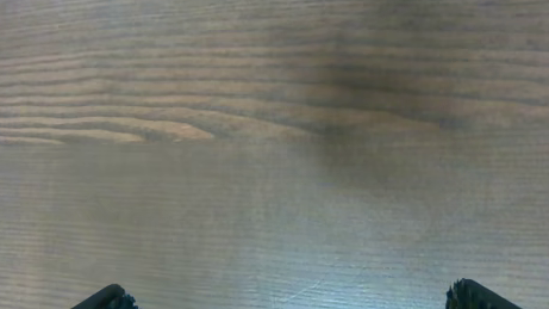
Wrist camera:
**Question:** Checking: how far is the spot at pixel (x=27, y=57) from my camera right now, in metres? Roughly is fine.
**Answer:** About 0.35 metres.

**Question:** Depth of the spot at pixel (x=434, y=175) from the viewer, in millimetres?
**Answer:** About 252 millimetres.

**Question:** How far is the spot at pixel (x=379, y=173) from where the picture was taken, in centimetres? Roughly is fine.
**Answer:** About 26 centimetres.

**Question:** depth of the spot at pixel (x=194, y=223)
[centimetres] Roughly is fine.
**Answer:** About 29 centimetres.

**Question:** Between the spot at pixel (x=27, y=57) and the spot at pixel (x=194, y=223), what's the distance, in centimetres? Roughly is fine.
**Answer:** About 22 centimetres.

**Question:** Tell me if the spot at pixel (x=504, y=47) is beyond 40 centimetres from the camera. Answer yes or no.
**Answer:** No.

